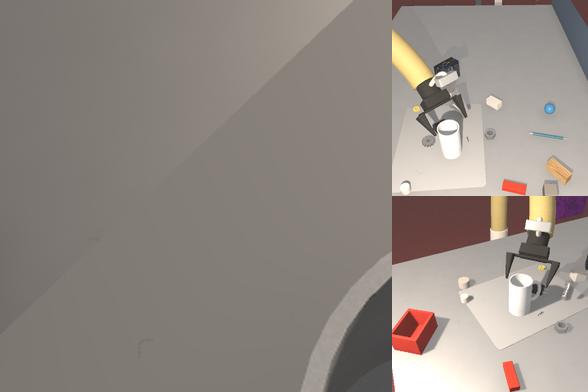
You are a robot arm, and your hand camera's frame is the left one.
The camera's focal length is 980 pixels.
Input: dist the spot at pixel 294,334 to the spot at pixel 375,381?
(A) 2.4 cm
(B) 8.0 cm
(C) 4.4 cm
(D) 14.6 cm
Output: A
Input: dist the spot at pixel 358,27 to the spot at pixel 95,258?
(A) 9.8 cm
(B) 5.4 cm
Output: A
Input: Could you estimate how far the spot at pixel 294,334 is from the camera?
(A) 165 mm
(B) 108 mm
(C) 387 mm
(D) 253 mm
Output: D
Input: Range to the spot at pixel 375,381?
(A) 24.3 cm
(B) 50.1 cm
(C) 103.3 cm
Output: A
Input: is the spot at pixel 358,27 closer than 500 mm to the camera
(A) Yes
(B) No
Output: A
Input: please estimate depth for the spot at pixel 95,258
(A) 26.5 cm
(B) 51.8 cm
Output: A
